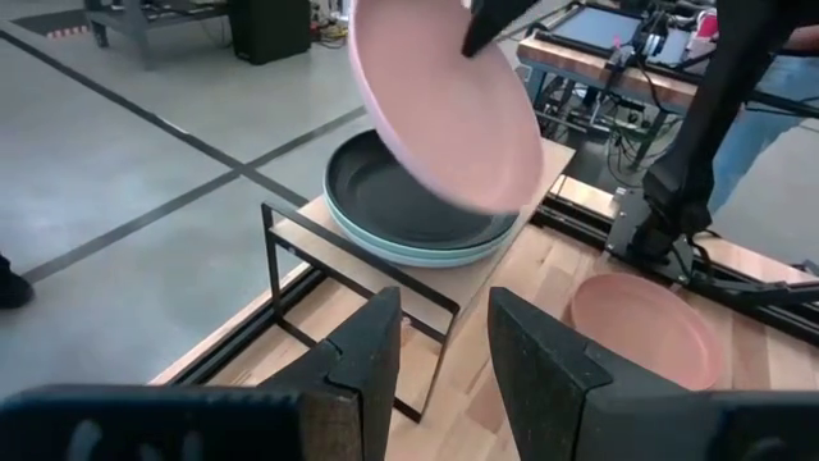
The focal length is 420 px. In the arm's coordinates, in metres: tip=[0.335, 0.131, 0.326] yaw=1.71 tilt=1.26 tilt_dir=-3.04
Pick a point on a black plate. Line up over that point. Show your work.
Black plate: at (398, 192)
Going straight down, the gripper lands: below the picture
Offset right in the picture: about -0.008 m
Offset up in the picture: about 0.295 m
Picture right, in the arm's axes = (cos(yaw), sin(yaw)) = (cos(1.71), sin(1.71)) = (-0.139, 0.990)
Picture up, in the arm's axes = (-sin(yaw), cos(yaw)) = (-0.990, -0.139)
Move = offset right * picture right + offset up * picture up = -0.008 * (-0.139, 0.990) + 0.295 * (-0.990, -0.139) = (-0.291, -0.049) m
New position = tip + move = (0.335, 0.131) + (-0.291, -0.049) = (0.044, 0.082) m
Distance to move = sqrt((-0.291)^2 + (-0.049)^2) = 0.295 m
Already lined up (within 0.02 m)? 0.295 >= 0.02, so no
